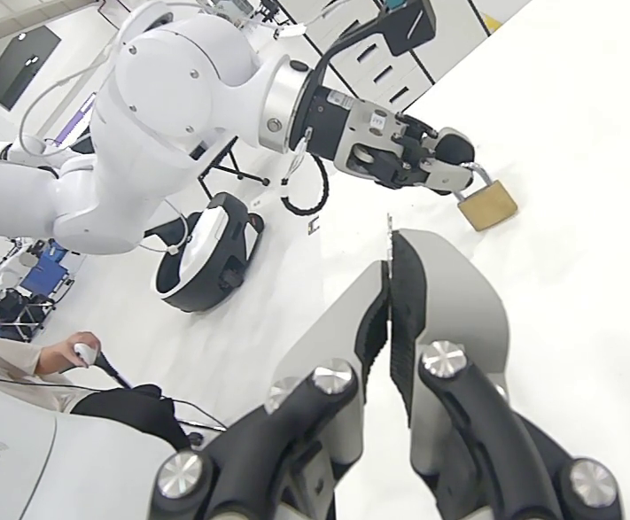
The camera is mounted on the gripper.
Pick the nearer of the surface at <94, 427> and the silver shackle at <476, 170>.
silver shackle at <476, 170>
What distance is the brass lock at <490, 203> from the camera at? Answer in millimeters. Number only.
359
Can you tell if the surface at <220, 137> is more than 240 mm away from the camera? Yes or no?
Yes
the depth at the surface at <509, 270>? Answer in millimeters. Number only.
328
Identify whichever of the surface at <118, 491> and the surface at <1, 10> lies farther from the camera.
surface at <1, 10>
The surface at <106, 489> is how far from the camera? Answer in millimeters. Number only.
416
